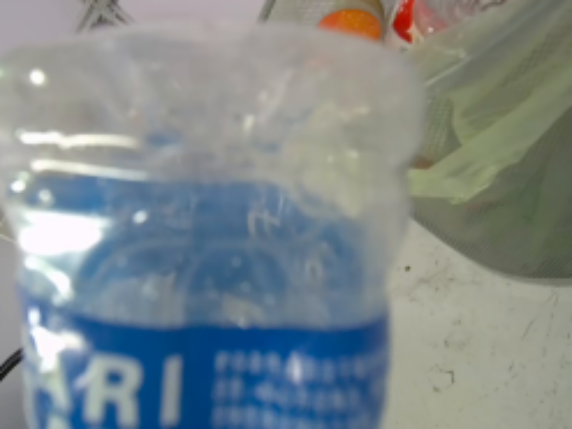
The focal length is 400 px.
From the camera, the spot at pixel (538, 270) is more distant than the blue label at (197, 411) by 31 cm.
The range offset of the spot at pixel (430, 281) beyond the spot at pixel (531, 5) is 30 cm.
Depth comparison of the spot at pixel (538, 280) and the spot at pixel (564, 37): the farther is the spot at pixel (538, 280).
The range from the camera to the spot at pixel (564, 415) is 36 cm.
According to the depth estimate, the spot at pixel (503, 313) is 41 cm from the camera.
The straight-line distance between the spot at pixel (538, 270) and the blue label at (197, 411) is 37 cm.
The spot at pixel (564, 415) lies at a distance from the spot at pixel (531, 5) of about 31 cm.
